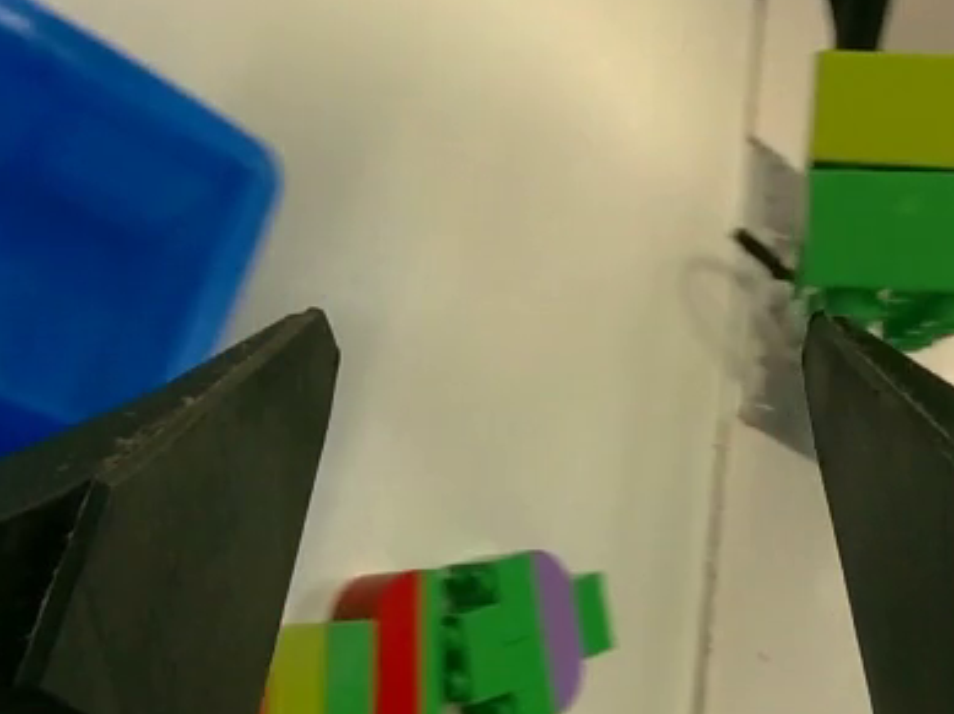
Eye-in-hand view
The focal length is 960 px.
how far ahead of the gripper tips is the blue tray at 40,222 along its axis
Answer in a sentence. The along-axis distance from the fingertips to the blue tray works out to 0.120 metres.
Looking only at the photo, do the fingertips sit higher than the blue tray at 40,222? No.
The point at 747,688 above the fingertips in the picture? No.
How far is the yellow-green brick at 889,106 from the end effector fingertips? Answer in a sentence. The yellow-green brick at 889,106 is located 0.064 metres from the end effector's fingertips.
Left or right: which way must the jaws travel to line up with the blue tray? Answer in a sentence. With the gripper as reference, the blue tray sits to the left.
